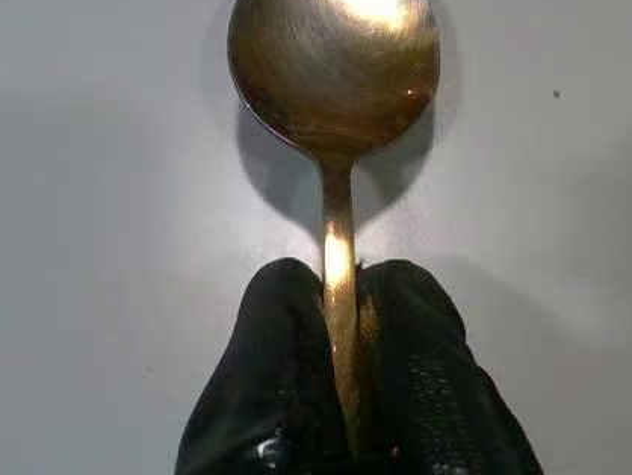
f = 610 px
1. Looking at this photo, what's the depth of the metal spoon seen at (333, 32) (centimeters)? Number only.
10.7
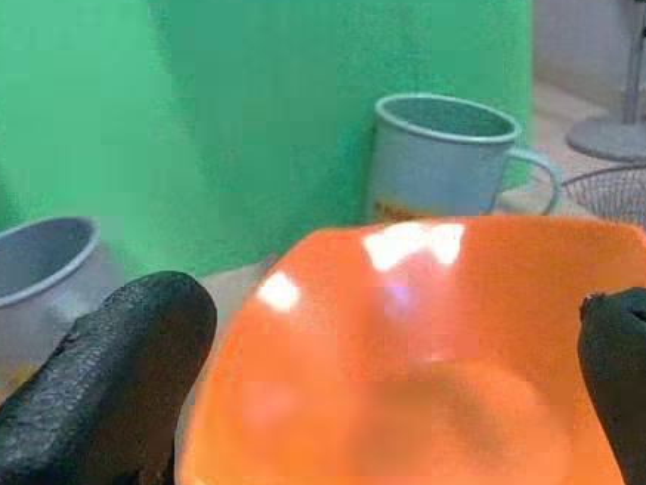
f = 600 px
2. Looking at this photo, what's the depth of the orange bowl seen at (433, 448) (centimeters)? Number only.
25.0
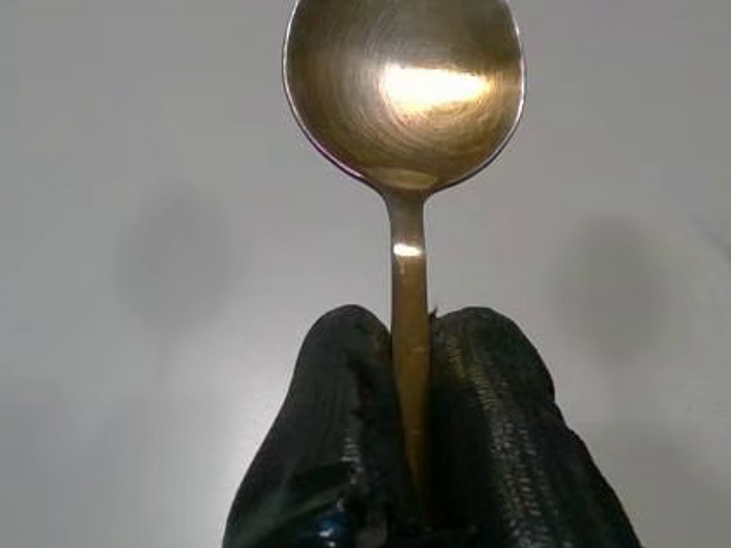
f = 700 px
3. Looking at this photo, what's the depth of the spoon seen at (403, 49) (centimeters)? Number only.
12.2
